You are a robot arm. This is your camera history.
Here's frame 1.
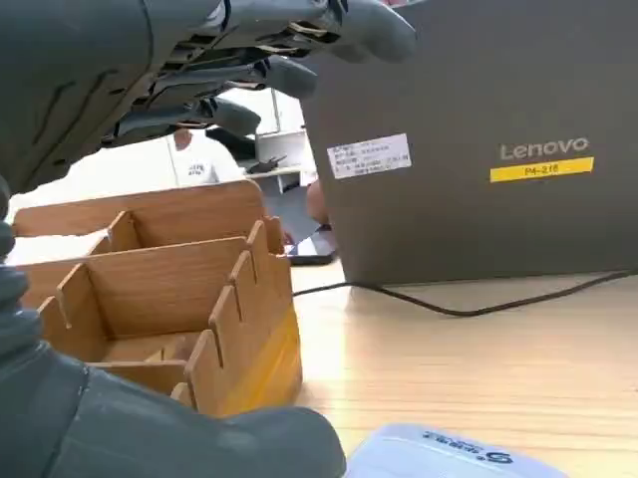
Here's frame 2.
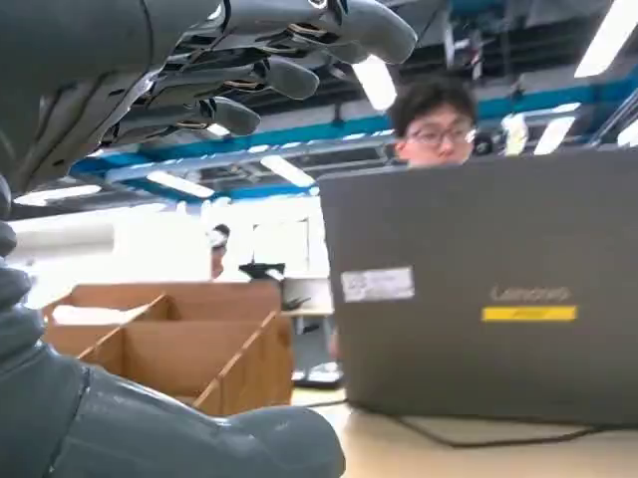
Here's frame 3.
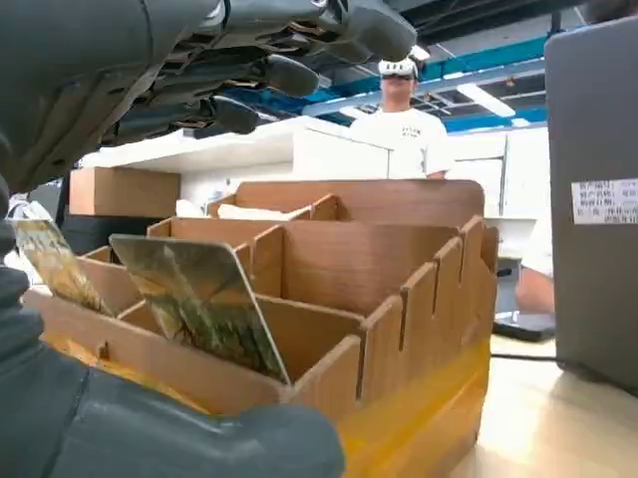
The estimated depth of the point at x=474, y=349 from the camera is 19.3 centimetres.
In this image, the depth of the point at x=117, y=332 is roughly 15.7 centimetres.
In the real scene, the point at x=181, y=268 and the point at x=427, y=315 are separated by 8.3 centimetres, point to point.
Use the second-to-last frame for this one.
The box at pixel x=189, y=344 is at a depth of 26.7 centimetres.
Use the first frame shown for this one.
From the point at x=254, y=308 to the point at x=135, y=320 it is 7.9 centimetres.
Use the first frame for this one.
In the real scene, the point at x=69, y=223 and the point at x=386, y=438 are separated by 22.8 centimetres, point to point.
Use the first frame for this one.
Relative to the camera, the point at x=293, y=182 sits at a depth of 280.1 centimetres.
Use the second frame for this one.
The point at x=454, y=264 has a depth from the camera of 35.9 centimetres.
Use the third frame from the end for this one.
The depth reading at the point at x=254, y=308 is 20.4 centimetres.
